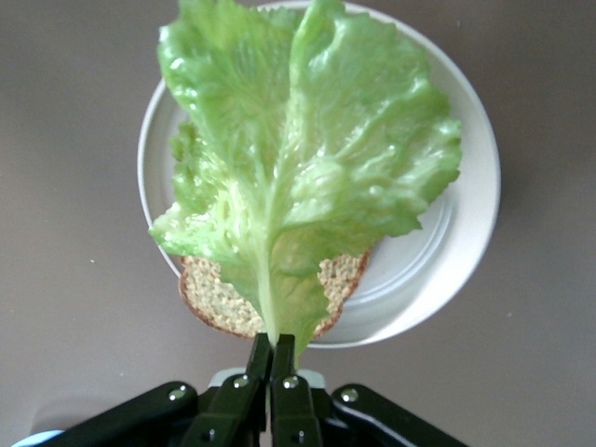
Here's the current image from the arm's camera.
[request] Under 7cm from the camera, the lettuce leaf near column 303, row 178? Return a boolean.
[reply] False
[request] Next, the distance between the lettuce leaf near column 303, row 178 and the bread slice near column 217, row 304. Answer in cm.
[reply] approx 13.3cm
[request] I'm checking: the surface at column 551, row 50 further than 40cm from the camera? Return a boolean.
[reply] False
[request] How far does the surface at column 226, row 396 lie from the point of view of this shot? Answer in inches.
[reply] The camera is 4.3in from the surface at column 226, row 396.
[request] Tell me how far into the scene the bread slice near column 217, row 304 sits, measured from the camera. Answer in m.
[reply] Somewhere near 0.221m.
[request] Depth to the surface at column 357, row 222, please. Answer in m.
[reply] 0.127m.
